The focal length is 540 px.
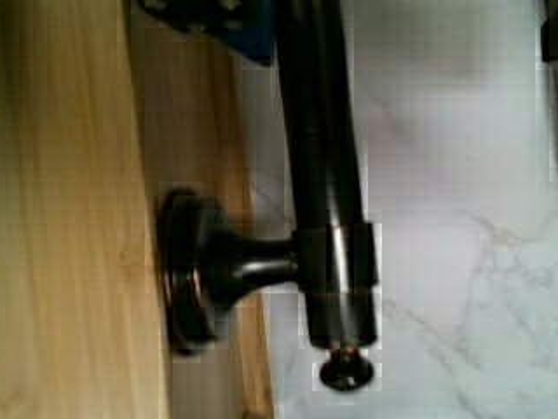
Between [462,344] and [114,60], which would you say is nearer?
[114,60]

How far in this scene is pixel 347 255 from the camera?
157mm

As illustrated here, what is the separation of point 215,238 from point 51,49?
0.211ft

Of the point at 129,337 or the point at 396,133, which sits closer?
the point at 129,337

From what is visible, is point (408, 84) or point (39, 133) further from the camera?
point (408, 84)

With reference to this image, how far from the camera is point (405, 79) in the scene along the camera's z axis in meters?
0.243

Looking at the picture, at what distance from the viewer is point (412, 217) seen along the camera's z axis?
24.4 centimetres

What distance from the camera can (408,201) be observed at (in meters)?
0.245

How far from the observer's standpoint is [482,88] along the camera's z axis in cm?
23.7

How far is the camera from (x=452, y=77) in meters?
0.239

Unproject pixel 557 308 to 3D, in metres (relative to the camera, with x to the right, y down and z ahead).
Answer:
(0.124, 0.044, 0.236)

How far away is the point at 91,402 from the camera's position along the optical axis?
127 millimetres

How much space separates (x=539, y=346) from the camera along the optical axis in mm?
238

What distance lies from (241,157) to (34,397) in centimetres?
14.3

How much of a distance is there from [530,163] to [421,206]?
5.1cm

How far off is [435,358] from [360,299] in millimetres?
107

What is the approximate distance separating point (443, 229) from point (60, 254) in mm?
170

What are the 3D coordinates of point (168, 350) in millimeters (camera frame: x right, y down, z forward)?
(-26, 33, 128)

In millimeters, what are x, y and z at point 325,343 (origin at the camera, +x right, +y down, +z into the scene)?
(14, 40, 160)

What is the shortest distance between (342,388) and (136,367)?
2.51 inches

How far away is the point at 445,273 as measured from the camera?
0.797ft
